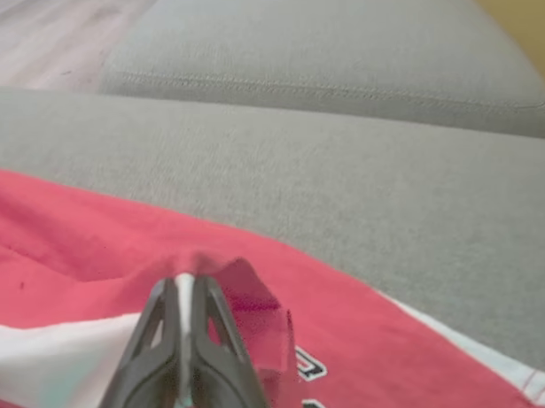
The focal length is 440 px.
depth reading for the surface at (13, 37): 156 centimeters
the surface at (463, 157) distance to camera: 33 centimeters
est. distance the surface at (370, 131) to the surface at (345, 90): 18 centimeters
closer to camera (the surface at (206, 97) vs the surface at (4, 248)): the surface at (4, 248)
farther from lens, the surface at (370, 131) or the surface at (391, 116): the surface at (391, 116)
